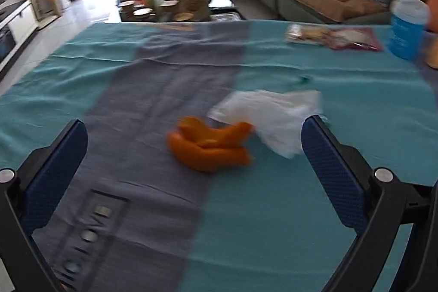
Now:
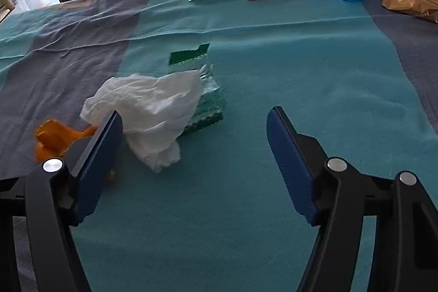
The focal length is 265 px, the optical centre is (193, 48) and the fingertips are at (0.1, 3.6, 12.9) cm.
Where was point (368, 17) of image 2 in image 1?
[417, 71]
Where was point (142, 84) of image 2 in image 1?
[273, 97]
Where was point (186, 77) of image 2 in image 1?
[308, 95]
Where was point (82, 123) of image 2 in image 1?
[215, 122]
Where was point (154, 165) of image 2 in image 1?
[287, 153]
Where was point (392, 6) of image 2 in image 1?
[433, 65]
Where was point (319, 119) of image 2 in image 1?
[385, 135]
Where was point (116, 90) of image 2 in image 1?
[254, 98]
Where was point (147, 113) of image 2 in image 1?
[287, 115]
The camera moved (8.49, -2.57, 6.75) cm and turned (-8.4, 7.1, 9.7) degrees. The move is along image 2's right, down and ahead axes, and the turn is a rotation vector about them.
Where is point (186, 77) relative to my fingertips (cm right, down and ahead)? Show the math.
Same point in image 1: (308, 95)
Lens distortion: too large to triangulate
Depth ≈ 16.9 cm
Right of the camera = (x − centre x) × depth ÷ focal length = (186 − 193) × 16.9 ÷ 265 = -0.4 cm
Down from the camera = (y − centre y) × depth ÷ focal length = (77 − 48) × 16.9 ÷ 265 = 1.8 cm
From the fingertips = (right, down, depth) − fingertips = (-0.4, 1.8, 16.9) − (0.1, 3.6, 12.9) = (-0.5, -1.8, 4.0) cm
Between the fingers? no
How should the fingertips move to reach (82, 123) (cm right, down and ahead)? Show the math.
Same point in image 1: (215, 122)
Lens distortion: too large to triangulate
Depth ≈ 20.0 cm
Right of the camera ≈ -9.2 cm
Down from the camera ≈ 6.2 cm
From the fingertips = (right, down, depth) − fingertips = (-9.2, 6.2, 20.0) − (0.1, 3.6, 12.9) = (-9.3, 2.6, 7.1) cm
Between the fingers? no
